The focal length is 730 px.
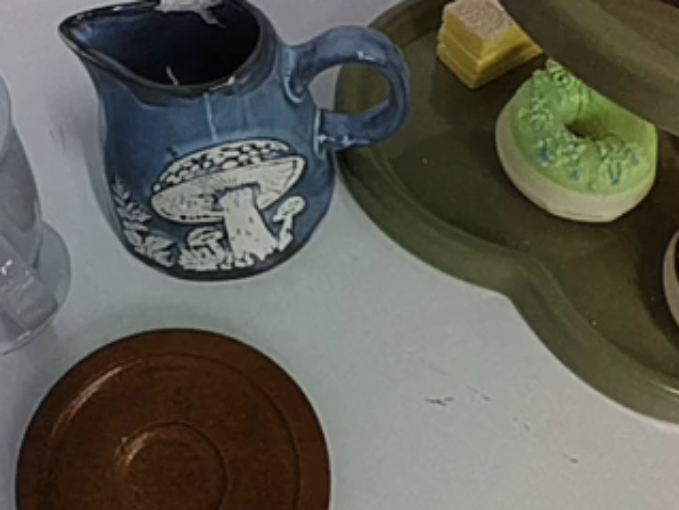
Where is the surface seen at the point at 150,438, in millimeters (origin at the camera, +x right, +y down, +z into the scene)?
(-65, 63, 239)

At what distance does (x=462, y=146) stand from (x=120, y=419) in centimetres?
17.5

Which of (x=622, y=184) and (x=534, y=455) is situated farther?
(x=622, y=184)

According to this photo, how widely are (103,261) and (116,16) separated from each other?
101 millimetres

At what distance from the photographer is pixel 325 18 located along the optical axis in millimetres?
351

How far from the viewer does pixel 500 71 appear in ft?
1.037

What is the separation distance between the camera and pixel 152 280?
27.8 centimetres

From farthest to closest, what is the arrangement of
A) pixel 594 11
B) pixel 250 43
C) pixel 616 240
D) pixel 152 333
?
1. pixel 616 240
2. pixel 152 333
3. pixel 250 43
4. pixel 594 11

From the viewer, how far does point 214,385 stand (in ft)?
0.816

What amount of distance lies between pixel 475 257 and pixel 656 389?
8.4cm

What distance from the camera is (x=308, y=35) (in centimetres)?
34.5

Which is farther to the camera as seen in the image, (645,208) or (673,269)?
(645,208)

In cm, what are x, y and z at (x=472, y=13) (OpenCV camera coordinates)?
(6.0, -10.7, 30.7)

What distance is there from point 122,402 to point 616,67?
7.49 inches

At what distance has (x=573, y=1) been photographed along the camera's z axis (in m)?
0.155

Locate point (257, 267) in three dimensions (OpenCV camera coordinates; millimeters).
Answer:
(-31, 5, 274)

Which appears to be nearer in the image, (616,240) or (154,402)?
(154,402)

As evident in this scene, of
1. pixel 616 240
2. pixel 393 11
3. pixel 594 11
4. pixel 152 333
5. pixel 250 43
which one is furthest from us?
pixel 393 11

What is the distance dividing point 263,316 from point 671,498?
0.166 m

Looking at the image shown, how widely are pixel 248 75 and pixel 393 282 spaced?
0.099 m

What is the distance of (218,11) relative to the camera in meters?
0.239

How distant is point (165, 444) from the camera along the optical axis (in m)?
0.238

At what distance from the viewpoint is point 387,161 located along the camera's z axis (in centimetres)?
29.8
